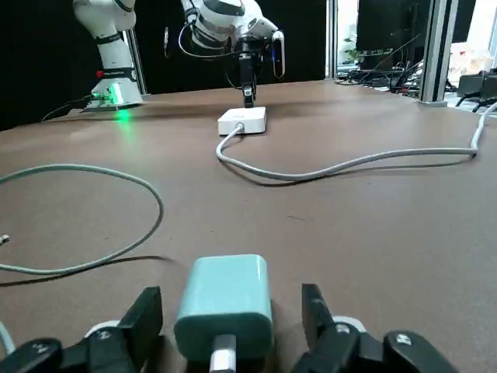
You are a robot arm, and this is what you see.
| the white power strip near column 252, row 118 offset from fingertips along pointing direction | 41cm |
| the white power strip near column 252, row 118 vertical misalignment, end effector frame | up by 13cm |
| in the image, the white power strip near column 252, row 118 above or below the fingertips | above |
